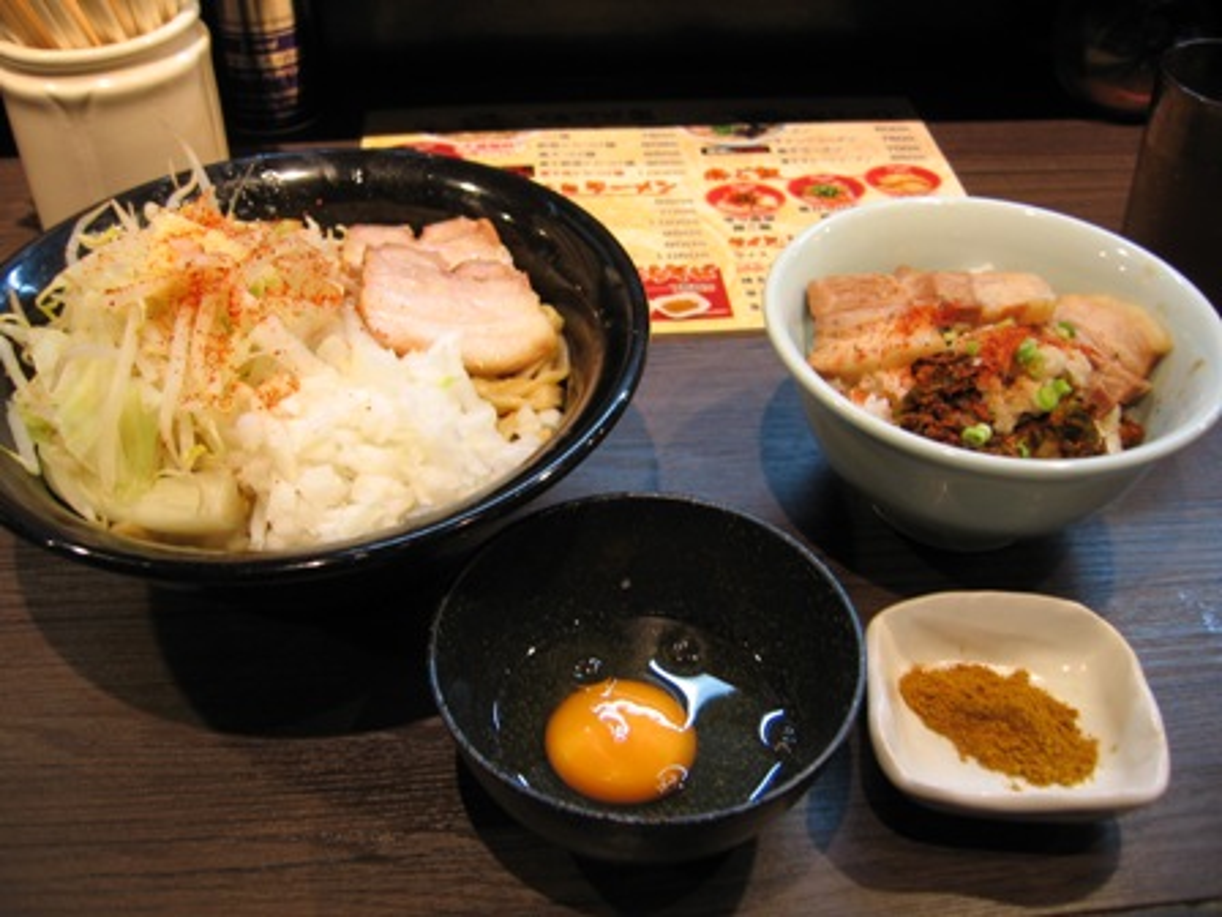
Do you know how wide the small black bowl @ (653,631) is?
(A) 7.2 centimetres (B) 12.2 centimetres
B
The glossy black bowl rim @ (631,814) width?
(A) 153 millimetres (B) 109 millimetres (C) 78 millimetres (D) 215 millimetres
B
